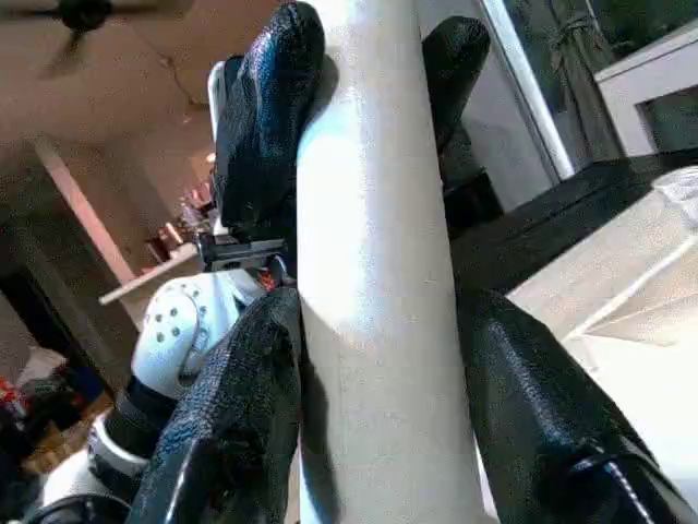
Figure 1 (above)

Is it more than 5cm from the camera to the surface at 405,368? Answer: Yes
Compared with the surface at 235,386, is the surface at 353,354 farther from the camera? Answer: Yes
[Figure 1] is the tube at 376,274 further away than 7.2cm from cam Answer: Yes
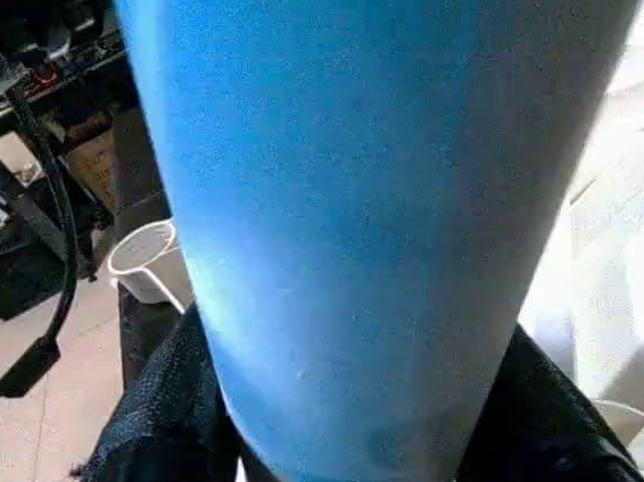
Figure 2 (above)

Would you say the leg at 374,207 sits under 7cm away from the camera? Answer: Yes
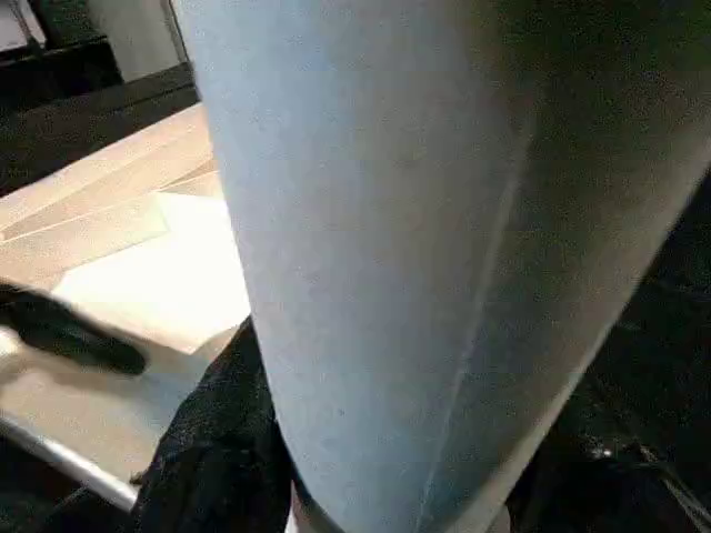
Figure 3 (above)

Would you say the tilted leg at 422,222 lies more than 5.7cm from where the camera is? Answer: No
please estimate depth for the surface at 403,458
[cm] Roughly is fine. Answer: 6
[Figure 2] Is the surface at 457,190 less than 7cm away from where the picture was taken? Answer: Yes
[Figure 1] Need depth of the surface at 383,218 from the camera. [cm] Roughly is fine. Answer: 10
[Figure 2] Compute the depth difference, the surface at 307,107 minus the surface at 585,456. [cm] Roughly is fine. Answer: -3
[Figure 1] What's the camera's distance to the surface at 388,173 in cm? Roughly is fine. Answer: 11
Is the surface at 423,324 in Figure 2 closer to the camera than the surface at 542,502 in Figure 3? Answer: Yes
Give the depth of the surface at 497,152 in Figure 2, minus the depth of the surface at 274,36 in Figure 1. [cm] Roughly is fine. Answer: -7
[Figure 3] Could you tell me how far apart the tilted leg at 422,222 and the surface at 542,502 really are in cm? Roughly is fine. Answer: 6
